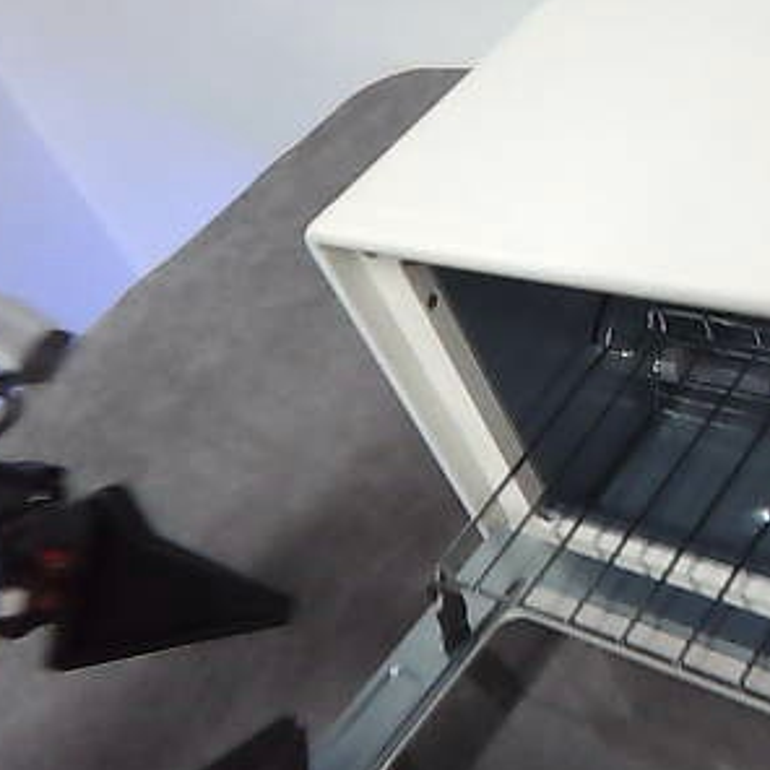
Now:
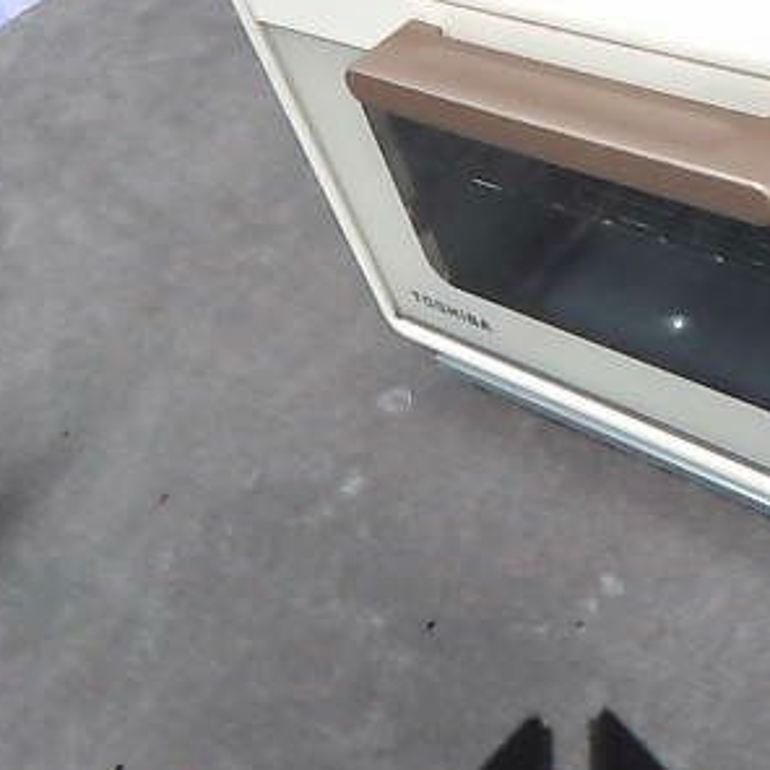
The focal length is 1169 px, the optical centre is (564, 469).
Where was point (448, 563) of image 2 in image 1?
[569, 766]
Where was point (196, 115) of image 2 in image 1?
[308, 352]
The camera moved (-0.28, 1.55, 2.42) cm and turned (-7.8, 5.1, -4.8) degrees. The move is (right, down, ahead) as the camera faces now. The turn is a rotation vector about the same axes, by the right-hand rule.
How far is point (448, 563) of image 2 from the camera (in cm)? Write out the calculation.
In image 1: (569, 766)
Lens distortion: small
Without the rotation = (569, 766) rotated by (7.8, -5.1, 4.8) degrees = (448, 597)
Parallax in y = 597 - 563 = 34 px
Pixels from centre = 597 - 469 = 128 px
Depth = (focal length * move down - pixels from centre * move ahead) / parallax = (1169 * 1.55 - 128 * 2.42) / 34 = (1811.95 - 309.76) / 34 = 1502.19 / 34 = 44.2 cm
